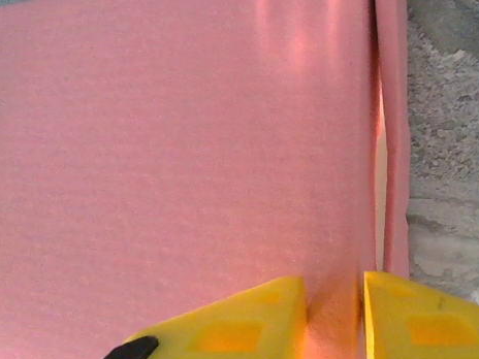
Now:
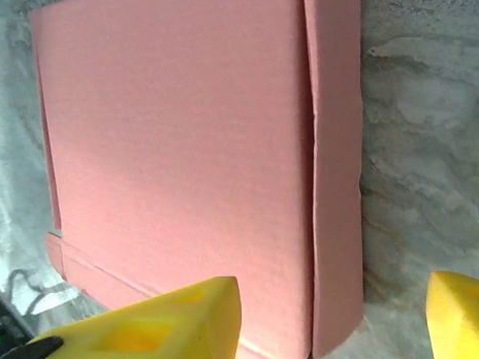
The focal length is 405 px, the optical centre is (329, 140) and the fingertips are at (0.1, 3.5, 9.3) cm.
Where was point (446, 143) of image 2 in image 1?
[468, 293]
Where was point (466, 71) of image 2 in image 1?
out of view
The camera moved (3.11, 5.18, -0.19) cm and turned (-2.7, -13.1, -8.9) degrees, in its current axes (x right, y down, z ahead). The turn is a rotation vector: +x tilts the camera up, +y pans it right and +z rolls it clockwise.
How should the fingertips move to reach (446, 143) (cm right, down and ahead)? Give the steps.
Same point in image 1: (468, 293)
Lens distortion: small
Without the rotation = (468, 293) rotated by (2.7, 13.1, 8.9) degrees = (550, 315)
Shift in y = 315 - 143 = 172 px
Pixels from centre = 315 - 140 = 175 px
Depth = (focal length * move down - pixels from centre * move ahead) / shift = (405 * 5.18 - 175 * (-0.19)) / 172 = (2097.9 - (-33.25)) / 172 = 2131.15 / 172 = 12.4 cm
Right of the camera = (x - centre x) * depth / focal length = (446 - 329) * 12.4 / 405 = 3.6 cm
Down from the camera = (y - centre y) * depth / focal length = (143 - 140) * 12.4 / 405 = 0.1 cm
Offset = (right, down, depth) - fingertips = (3.6, 0.1, 12.4) - (0.1, 3.5, 9.3) = (3.5, -3.4, 3.1) cm
Would closing now pinch that exact spot? no
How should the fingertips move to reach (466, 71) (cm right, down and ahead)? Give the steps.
Same point in image 1: out of view, so can't triangulate
Estimated depth ≈ 11.7 cm
Right of the camera = (x - centre x) * depth / focal length = (466 - 329) * 11.7 / 405 = 4.0 cm
Down from the camera = (y - centre y) * depth / focal length = (71 - 140) * 11.7 / 405 = -2.0 cm
Offset = (right, down, depth) - fingertips = (4.0, -2.0, 11.7) - (0.1, 3.5, 9.3) = (3.9, -5.5, 2.4) cm
Would closing now pinch that exact spot? no
